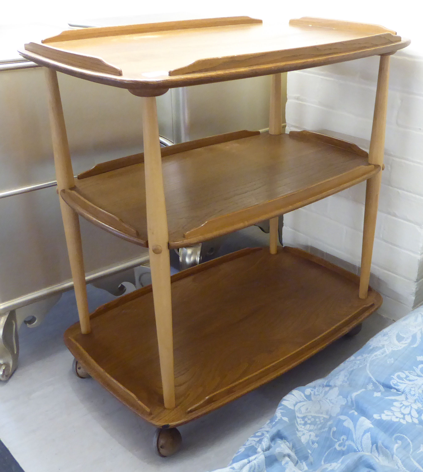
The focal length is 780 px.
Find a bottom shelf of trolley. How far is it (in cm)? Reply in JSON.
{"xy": [220, 329], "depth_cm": 163.7}
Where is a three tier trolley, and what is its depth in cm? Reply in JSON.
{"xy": [209, 201], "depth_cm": 142.8}
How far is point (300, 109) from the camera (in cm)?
187.2
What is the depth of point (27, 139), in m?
1.560
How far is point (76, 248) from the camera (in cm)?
155.0
